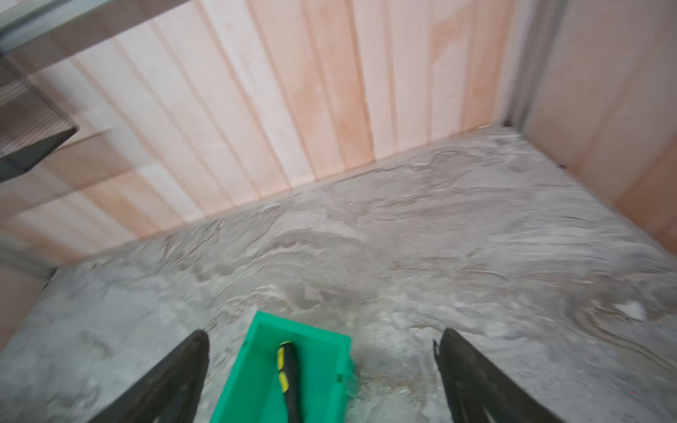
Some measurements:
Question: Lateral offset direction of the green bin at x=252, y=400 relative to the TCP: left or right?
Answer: left

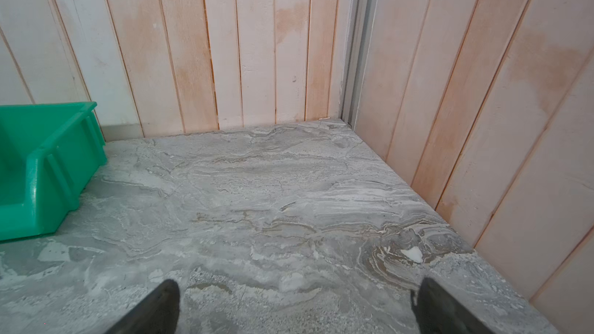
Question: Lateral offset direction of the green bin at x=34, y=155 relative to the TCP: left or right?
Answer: left

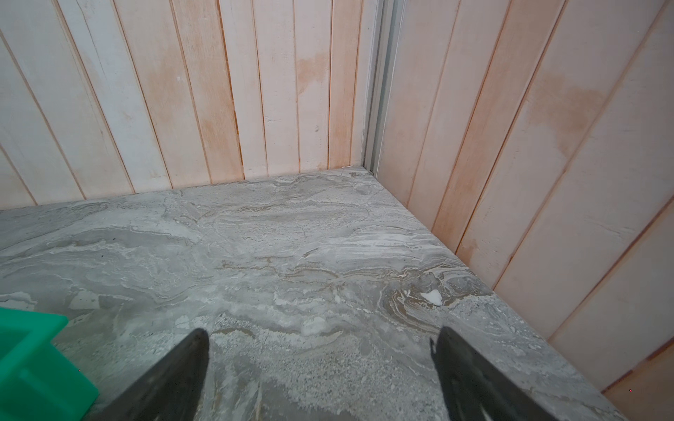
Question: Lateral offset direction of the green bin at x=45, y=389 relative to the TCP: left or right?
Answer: left

